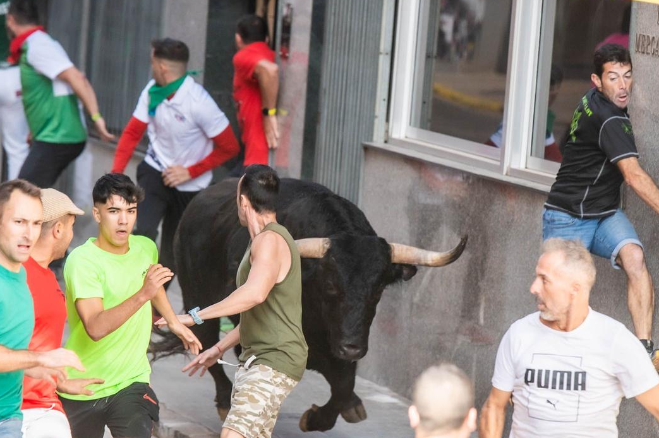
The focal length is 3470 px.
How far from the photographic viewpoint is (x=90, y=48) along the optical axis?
106 ft

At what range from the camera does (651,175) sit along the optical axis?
18384 millimetres

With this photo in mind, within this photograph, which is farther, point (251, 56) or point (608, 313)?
point (251, 56)

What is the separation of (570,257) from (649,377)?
56 centimetres

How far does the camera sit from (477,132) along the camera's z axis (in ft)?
73.4

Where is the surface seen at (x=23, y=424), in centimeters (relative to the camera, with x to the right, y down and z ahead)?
(-120, 81, 1359)

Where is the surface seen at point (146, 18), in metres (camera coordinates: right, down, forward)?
(-1.59, -1.74, 30.13)

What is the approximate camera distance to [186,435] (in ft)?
67.1

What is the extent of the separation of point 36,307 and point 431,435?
14.2 ft

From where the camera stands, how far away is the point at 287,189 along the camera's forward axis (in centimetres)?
1999

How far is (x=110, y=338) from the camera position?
50.1 feet

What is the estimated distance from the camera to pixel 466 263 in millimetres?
21466

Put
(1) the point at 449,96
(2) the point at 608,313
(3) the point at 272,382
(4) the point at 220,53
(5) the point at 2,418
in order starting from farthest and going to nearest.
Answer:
1. (4) the point at 220,53
2. (1) the point at 449,96
3. (2) the point at 608,313
4. (3) the point at 272,382
5. (5) the point at 2,418

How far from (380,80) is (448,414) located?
44.9 feet

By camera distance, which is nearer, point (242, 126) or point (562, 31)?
point (562, 31)

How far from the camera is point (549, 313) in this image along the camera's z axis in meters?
12.9

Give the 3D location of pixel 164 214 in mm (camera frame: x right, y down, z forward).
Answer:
(-1179, -34, 24786)

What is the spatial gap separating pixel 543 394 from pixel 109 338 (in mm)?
2924

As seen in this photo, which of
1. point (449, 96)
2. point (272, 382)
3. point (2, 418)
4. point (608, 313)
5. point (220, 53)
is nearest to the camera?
point (2, 418)

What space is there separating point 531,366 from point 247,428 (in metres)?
3.00

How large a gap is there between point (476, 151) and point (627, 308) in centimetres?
368

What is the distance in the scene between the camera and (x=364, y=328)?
1861cm

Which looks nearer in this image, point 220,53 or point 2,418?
point 2,418
